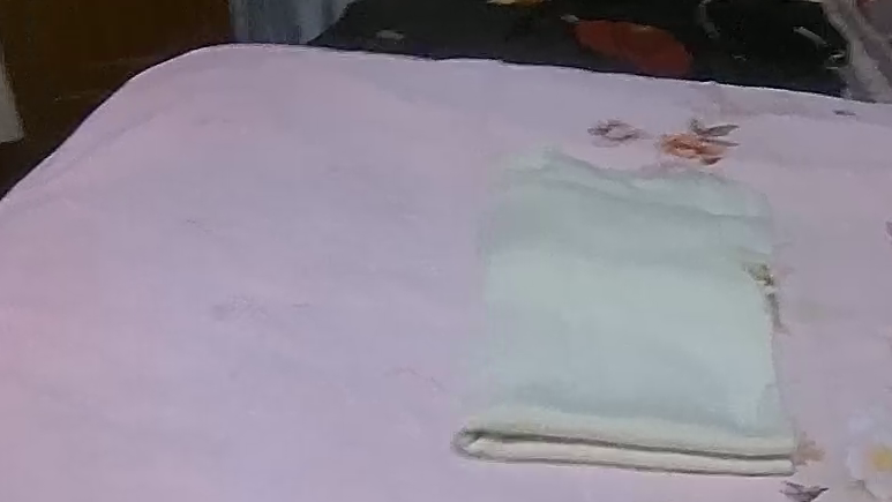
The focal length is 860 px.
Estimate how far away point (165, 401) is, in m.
0.454
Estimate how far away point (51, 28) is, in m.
1.981
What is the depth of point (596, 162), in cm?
65.2
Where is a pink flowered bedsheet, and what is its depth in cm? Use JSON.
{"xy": [207, 339], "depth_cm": 49.4}
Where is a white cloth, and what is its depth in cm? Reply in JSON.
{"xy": [630, 324], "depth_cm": 49.7}
